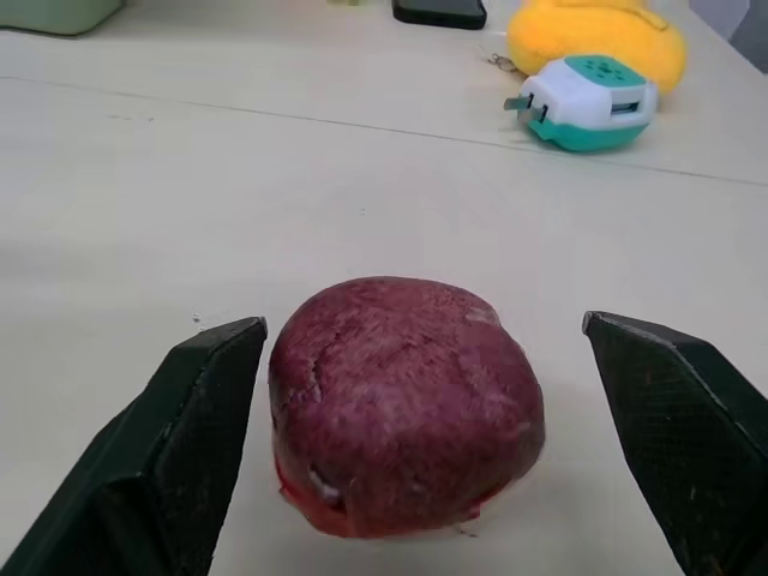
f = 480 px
<question>Planning a pinch grasp on the dark red round fruit: how wide is it (mm)? Leave out the unit.</question>
<answer>49</answer>
<question>How far is the dark red round fruit from where the picture was taken (mm)? Leave out the unit.</question>
<answer>77</answer>
